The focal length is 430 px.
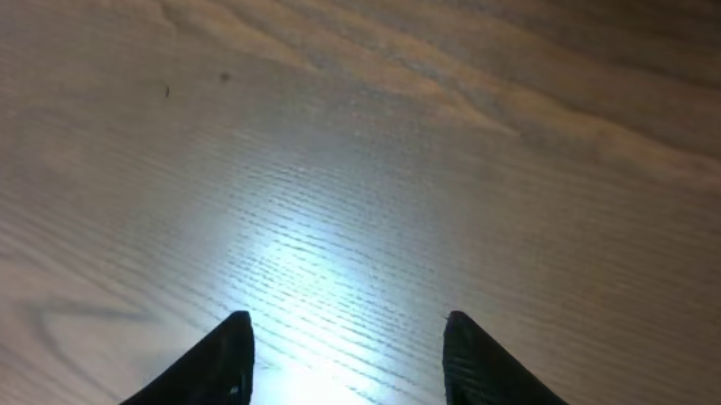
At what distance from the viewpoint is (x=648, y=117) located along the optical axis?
0.204 m

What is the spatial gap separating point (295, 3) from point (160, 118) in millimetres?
106

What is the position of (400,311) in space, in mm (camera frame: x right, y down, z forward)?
(23, 62, 245)

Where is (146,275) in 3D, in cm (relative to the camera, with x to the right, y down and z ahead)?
(-13.9, 4.8, 27.2)

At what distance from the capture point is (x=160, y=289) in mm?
272

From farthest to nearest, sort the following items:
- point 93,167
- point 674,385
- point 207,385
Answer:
point 93,167
point 674,385
point 207,385

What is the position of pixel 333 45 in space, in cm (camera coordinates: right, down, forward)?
(-1.4, -8.4, 22.3)

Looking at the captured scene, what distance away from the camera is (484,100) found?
216 millimetres

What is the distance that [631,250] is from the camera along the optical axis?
21.7cm

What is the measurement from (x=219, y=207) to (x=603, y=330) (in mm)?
223

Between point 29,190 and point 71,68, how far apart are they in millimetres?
89

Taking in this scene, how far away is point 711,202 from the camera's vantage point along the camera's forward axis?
207mm

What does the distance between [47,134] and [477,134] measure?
26.6 cm

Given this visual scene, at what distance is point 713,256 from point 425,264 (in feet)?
0.456

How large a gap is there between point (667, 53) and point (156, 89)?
268 millimetres

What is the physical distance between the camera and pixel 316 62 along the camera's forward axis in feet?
0.744

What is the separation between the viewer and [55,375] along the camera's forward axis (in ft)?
0.994

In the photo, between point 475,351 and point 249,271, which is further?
point 249,271

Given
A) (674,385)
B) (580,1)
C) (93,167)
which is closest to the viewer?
(580,1)

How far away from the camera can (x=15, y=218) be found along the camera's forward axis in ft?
0.929

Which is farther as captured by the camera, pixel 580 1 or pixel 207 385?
pixel 580 1

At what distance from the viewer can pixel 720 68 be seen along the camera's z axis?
0.195m

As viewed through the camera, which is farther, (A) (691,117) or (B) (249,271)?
(B) (249,271)
